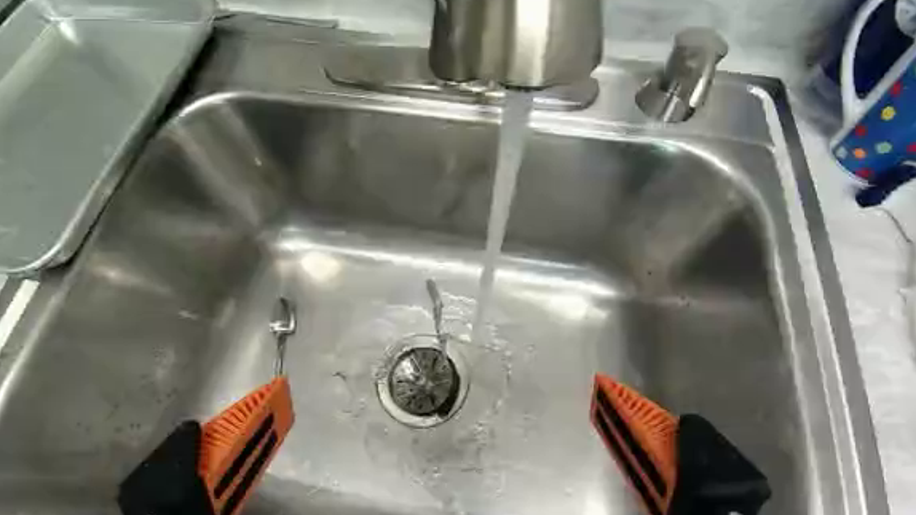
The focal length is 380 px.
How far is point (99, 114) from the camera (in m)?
0.35
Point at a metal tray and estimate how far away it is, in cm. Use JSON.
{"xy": [26, 142], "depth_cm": 33.5}
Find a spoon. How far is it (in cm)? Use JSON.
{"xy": [284, 314], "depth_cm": 47.7}
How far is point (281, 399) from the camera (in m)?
0.17
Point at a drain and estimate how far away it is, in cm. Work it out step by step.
Pixel: (422, 381)
Edge pixels: (377, 381), (466, 381)
Span in pixels = 466 - 377 = 89 px
Actual span ≈ 10.9 cm
Distance from the camera = focal length · actual span / span in pixels = 380 · 10.9 / 89 = 46.5 cm
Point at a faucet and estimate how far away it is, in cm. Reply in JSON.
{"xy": [517, 3], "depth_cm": 11.5}
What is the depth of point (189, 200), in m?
0.37
